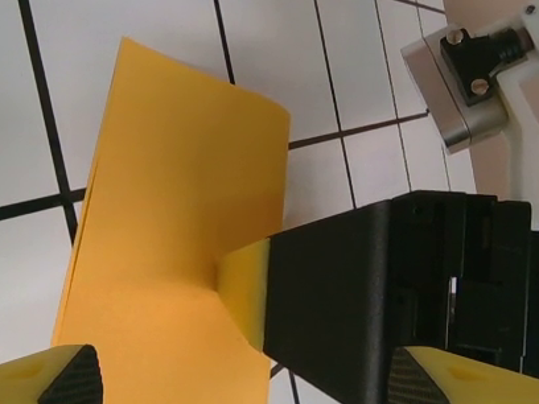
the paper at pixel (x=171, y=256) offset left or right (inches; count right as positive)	-1
